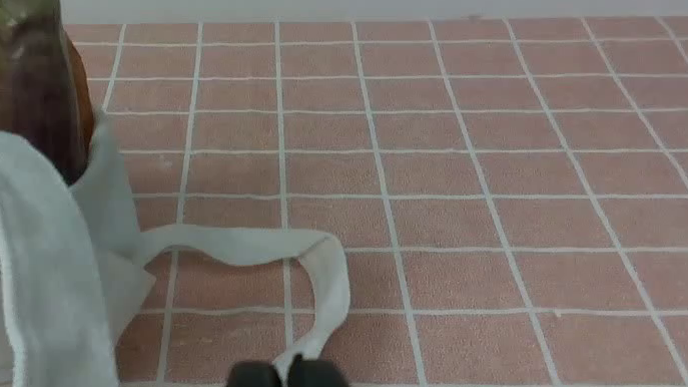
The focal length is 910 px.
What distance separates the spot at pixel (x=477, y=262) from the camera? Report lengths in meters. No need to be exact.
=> Depth: 0.40 m.
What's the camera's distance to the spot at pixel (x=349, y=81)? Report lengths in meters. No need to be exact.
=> Maybe 0.52 m.
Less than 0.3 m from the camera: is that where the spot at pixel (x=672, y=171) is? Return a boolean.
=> False
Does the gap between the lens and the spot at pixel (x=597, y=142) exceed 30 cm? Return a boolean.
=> True
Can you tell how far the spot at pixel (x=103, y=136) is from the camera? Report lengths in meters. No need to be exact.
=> Roughly 0.31 m.
